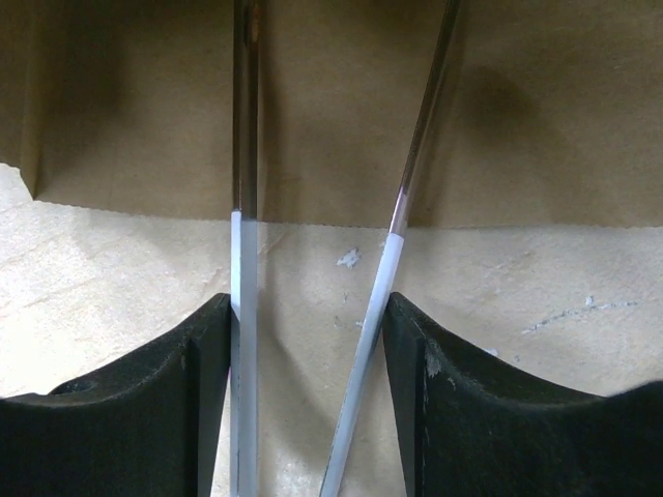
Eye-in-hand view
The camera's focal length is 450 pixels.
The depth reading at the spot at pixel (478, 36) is 0.153 m.
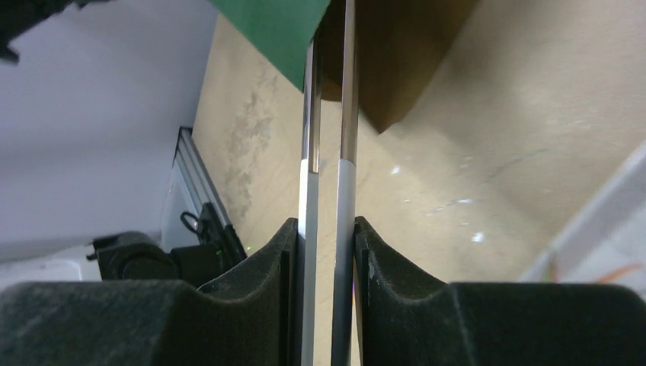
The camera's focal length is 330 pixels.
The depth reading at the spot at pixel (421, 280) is 0.078 m.
